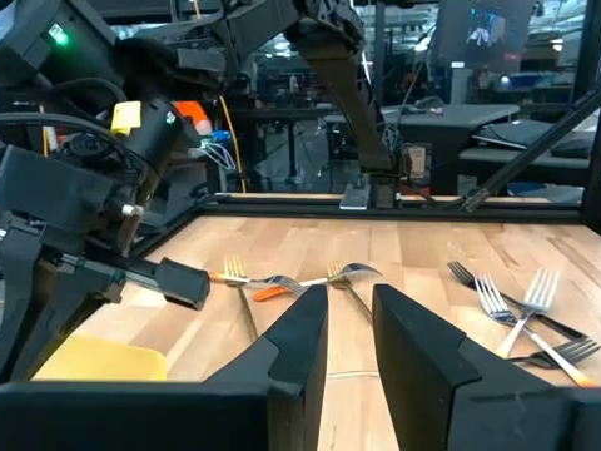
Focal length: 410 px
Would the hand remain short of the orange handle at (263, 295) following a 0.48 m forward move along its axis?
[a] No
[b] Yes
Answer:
[a]
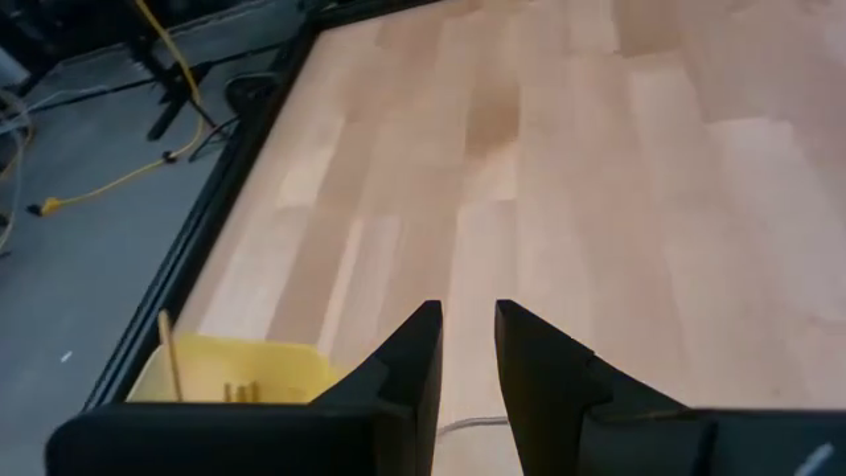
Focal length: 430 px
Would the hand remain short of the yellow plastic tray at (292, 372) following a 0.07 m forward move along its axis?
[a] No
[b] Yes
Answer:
[b]
